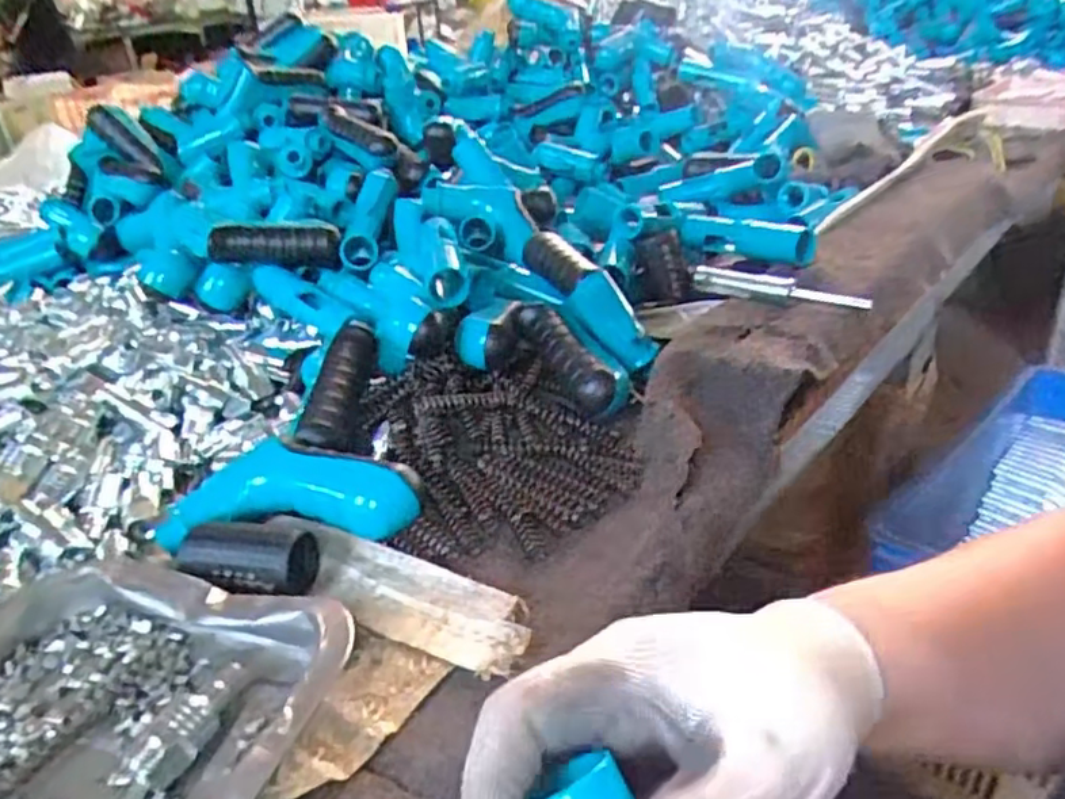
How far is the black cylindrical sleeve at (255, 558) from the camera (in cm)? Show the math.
Edge pixels: (176, 552), (320, 564)
Physical size ≈ 7.1 cm
Apparent size = sqrt((320 - 176)^2 + (564 - 552)^2) = 144 px
Focal length ≈ 800 px
Distance = focal length * physical size / apparent size = 800 * 7.1 / 144 = 39.4 cm
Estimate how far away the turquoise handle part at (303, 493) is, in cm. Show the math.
Edge pixels: (157, 525), (419, 511)
Physical size ≈ 14.2 cm
Apparent size = sqrt((419 - 157)^2 + (525 - 511)^2) = 262 px
Distance = focal length * physical size / apparent size = 800 * 14.2 / 262 = 43.4 cm
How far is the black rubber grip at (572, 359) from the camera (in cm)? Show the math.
Edge pixels: (519, 309), (609, 404)
Physical size ≈ 8.8 cm
Apparent size = sqrt((609 - 519)^2 + (404 - 309)^2) = 131 px
Distance = focal length * physical size / apparent size = 800 * 8.8 / 131 = 53.7 cm
